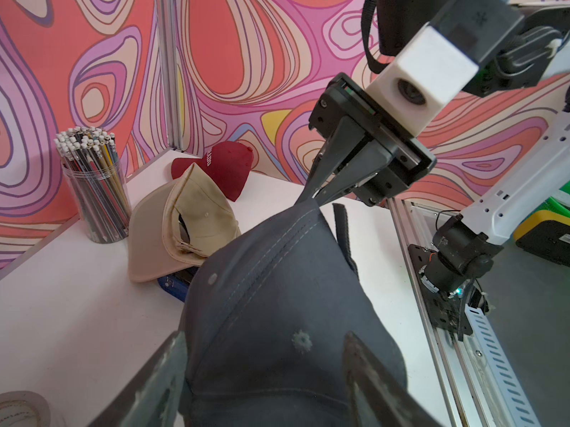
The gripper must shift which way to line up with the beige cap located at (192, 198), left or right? Left
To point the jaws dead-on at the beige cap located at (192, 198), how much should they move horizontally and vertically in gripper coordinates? Left by 13.8 centimetres / down by 11.0 centimetres
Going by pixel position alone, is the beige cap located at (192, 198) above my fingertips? Yes
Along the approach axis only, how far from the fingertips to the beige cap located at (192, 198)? 37.8 centimetres
